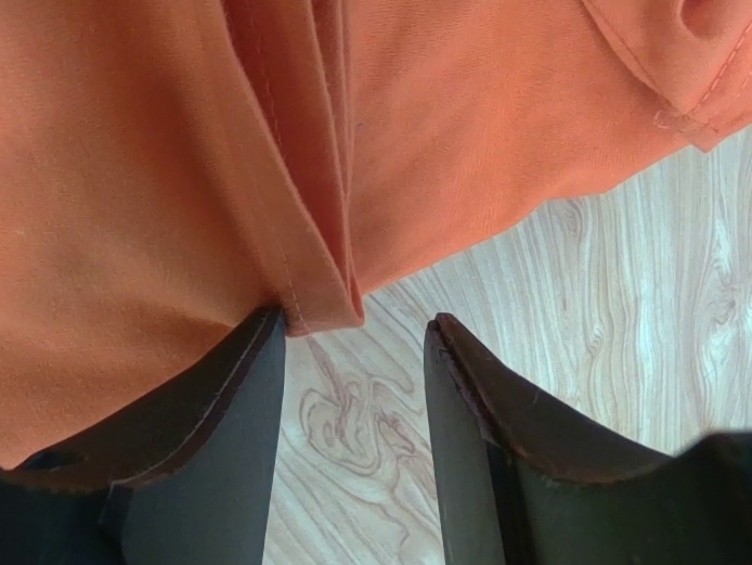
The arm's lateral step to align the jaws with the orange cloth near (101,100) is four centimetres left.
